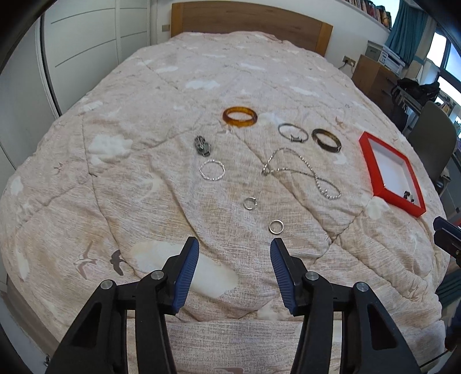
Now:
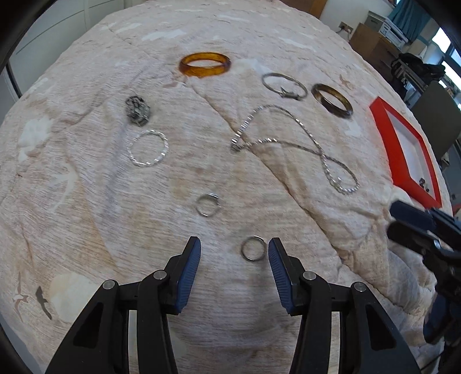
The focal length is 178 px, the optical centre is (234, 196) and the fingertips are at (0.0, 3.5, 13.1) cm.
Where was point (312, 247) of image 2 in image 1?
[309, 226]
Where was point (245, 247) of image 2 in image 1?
[271, 227]
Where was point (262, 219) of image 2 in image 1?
[280, 211]
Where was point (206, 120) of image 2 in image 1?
[246, 156]
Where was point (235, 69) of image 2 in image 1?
[260, 121]
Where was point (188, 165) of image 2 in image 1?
[238, 181]
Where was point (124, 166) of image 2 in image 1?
[198, 179]
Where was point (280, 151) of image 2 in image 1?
[289, 175]
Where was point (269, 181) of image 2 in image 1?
[283, 191]
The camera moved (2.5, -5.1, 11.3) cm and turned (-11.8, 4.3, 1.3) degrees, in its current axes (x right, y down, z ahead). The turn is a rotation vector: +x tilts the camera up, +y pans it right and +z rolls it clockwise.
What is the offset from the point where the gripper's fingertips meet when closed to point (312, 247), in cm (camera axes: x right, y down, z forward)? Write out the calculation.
In image 1: (309, 226)
Lens distortion: significant, but it mostly cancels in the depth
Corrected for the turn = (309, 226) rotated by (11.8, -4.3, -1.3) degrees = (293, 187)
Shift in y = 187 - 247 = -60 px
Pixels from centre = 187 - 196 = -9 px
Depth = (focal length * move down - pixels from centre * move ahead) / shift = (178 * (-5.1) - (-9) * 11.3) / (-60) = (-907.8 - (-101.7)) / (-60) = -806.1 / (-60) = 13.4 cm
Right of the camera ≈ 6.5 cm
Down from the camera ≈ 4.3 cm
Offset = (right, down, depth) - fingertips = (6.5, 4.3, 13.4) - (0.0, 3.5, 13.1) = (6.5, 0.8, 0.3) cm
Is that point where the fingertips would close? no
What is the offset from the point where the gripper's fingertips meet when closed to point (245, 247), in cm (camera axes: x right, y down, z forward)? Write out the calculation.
In image 1: (271, 227)
Lens distortion: small
Corrected for the turn = (271, 227) rotated by (11.8, -4.3, -1.3) degrees = (257, 189)
Shift in y = 189 - 247 = -58 px
Pixels from centre = 189 - 196 = -7 px
Depth = (focal length * move down - pixels from centre * move ahead) / shift = (178 * (-5.1) - (-7) * 11.3) / (-58) = (-907.8 - (-79.1)) / (-58) = -828.7 / (-58) = 14.3 cm
Right of the camera ≈ 0.9 cm
Down from the camera ≈ 4.3 cm
Offset = (right, down, depth) - fingertips = (0.9, 4.3, 14.3) - (0.0, 3.5, 13.1) = (0.9, 0.8, 1.2) cm
Is that point where the fingertips would close? maybe
